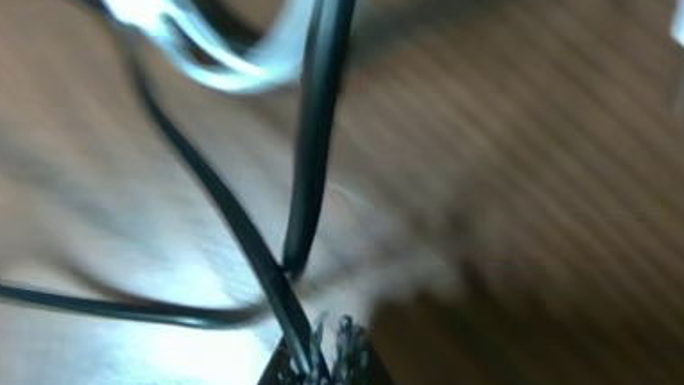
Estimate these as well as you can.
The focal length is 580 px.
<question>Check whether the distance from the camera to pixel (502, 314) exceeds 3 inches. Answer yes or no.</question>
<answer>Yes.</answer>
<question>Can you tell how far pixel (525, 321) is from the camera?</question>
<answer>Approx. 4.2 inches.</answer>
<question>Find the distance between pixel (167, 283) and pixel (375, 351).</question>
<answer>Approx. 1.8 inches.</answer>
<question>What's the depth of pixel (140, 373) in this frame?</question>
<answer>Approx. 4.8 inches.</answer>
<question>Let me know the depth of pixel (167, 283).</question>
<answer>Approx. 4.8 inches.</answer>
<question>Say whether pixel (113, 101) is located less than 9 inches from the camera that shot this. Answer yes or no.</question>
<answer>Yes.</answer>
<question>So how far away from us is pixel (484, 317) in this picture?</question>
<answer>Approx. 4.2 inches.</answer>
<question>What's the distance to pixel (375, 351) from the camera position?</question>
<answer>Approx. 4.3 inches.</answer>
